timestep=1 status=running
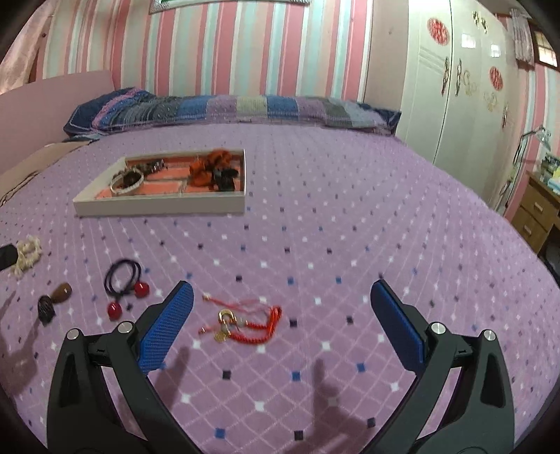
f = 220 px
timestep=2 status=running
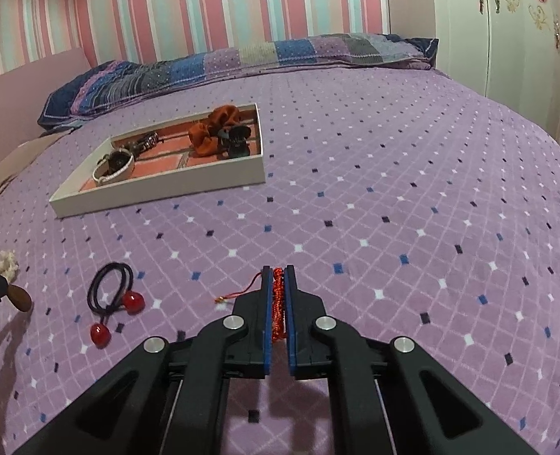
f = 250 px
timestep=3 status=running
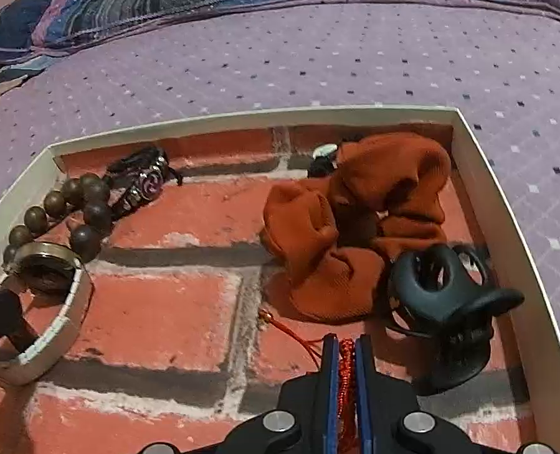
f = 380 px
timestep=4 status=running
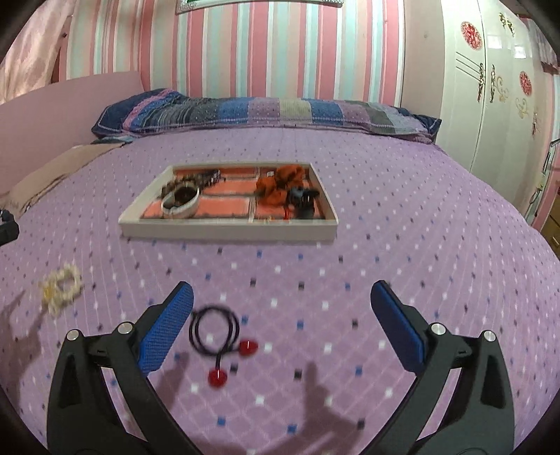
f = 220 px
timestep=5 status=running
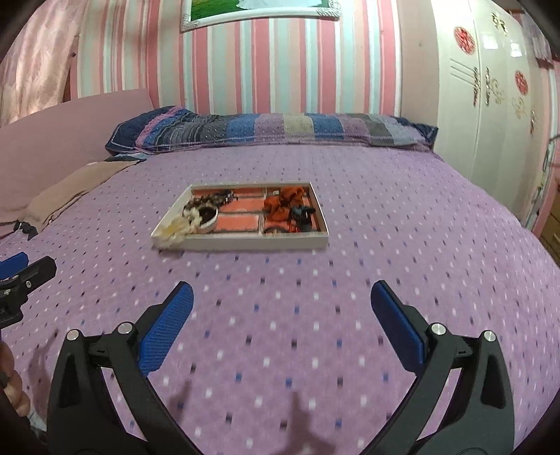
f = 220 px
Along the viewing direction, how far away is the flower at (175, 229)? 35.6 centimeters
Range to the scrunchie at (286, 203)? 47.5 centimeters
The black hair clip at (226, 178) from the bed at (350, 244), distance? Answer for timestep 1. 23.3 centimeters
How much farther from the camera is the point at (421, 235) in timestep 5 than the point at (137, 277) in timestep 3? 19.2 centimeters
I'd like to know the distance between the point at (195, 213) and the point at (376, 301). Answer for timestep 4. 32.1 centimeters
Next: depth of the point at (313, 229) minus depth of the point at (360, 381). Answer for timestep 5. 26.0 centimeters
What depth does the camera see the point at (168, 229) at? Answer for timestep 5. 36.0 centimeters
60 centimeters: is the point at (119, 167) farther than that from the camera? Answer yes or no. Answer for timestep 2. no
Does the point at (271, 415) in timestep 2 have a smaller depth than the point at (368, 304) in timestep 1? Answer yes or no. yes
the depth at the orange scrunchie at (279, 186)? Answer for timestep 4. 38.8 centimeters
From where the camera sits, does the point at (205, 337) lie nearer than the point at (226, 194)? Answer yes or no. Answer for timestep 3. yes
